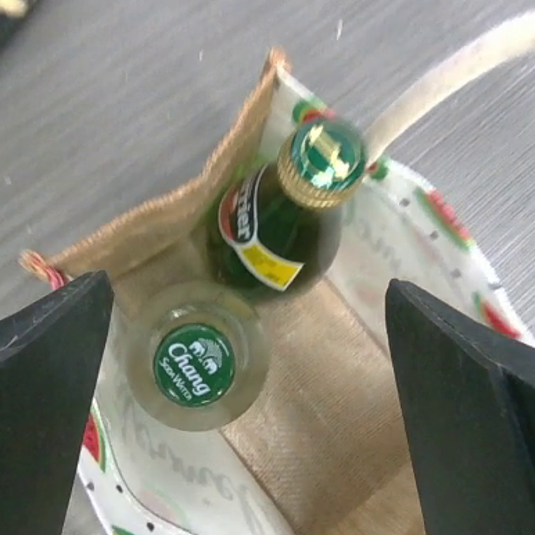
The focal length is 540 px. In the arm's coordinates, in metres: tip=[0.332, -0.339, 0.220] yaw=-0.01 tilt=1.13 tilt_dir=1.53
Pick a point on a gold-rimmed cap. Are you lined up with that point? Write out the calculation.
Gold-rimmed cap: pixel (327, 158)
Where the gripper would land if lowered vertically: (236, 313)
Error right in the picture ≈ 0.026 m
Error up in the picture ≈ 0.042 m
Picture right, in the arm's axes = (cos(yaw), sin(yaw)) = (cos(-0.01), sin(-0.01)) = (1.000, -0.010)
Picture up, in the arm's axes = (-sin(yaw), cos(yaw)) = (0.010, 1.000)
Move = error right × picture right + error up × picture up = 0.026 × (1.000, -0.010) + 0.042 × (0.010, 1.000) = (0.026, 0.042) m
Goal = tip + move = (0.332, -0.339) + (0.026, 0.042) = (0.358, -0.297) m
Distance to move = √(0.026² + 0.042²) = 0.049 m
Lined up (within 0.02 m)? 0.049 ≥ 0.02, so no
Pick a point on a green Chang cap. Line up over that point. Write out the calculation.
Green Chang cap: pixel (193, 366)
Where the gripper would land if lowered vertically: (236, 313)
Error right in the picture ≈ -0.015 m
Error up in the picture ≈ -0.021 m
Picture right, in the arm's axes = (cos(yaw), sin(yaw)) = (cos(-0.01), sin(-0.01)) = (1.000, -0.010)
Picture up, in the arm's axes = (-sin(yaw), cos(yaw)) = (0.010, 1.000)
Move = error right × picture right + error up × picture up = -0.015 × (1.000, -0.010) + (-0.021) × (0.010, 1.000) = (-0.015, -0.021) m
Goal = tip + move = (0.332, -0.339) + (-0.015, -0.021) = (0.317, -0.360) m
Distance to move = √((-0.015)² + (-0.021)²) = 0.026 m
Lined up before moving (within 0.02 m)? 0.026 ≥ 0.02, so no
